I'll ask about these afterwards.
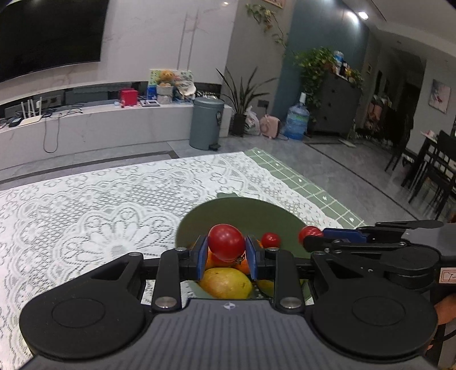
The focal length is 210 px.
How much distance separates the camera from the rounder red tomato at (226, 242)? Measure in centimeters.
14.4 centimeters
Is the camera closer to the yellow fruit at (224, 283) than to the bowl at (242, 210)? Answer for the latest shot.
Yes
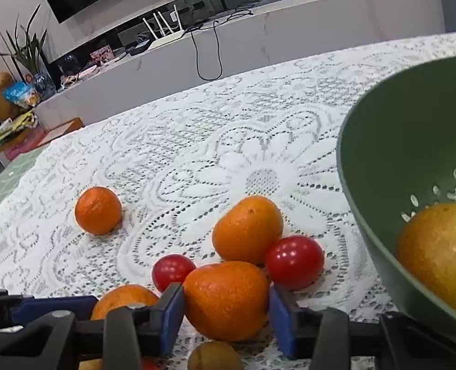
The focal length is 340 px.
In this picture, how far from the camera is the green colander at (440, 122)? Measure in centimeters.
18.1 centimeters
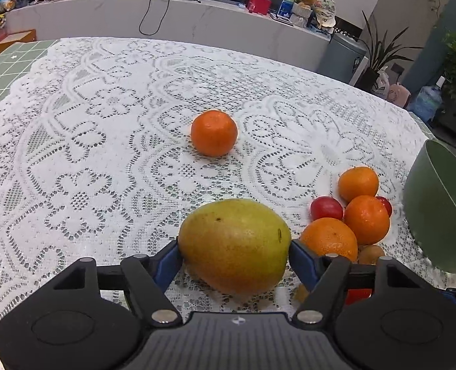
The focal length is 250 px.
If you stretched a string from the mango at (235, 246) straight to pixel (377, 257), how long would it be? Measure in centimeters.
14.7 centimeters
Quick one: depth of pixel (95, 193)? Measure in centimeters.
18.0 centimeters
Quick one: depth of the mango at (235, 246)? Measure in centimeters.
11.5 centimeters
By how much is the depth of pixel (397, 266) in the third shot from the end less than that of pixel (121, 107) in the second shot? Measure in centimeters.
178.5 centimeters
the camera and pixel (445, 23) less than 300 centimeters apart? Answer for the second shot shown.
Yes
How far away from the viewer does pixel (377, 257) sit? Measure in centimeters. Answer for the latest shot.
18.2 centimeters
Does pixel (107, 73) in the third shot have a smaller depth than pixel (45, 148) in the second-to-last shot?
Yes
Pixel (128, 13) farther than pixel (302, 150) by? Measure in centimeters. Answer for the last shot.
90.0 centimeters
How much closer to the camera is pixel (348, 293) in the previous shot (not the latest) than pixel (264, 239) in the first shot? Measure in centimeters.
15.4 centimeters
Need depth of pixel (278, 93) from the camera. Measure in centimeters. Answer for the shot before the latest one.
40.1 centimeters
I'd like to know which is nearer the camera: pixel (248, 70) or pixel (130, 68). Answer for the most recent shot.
Pixel (130, 68)
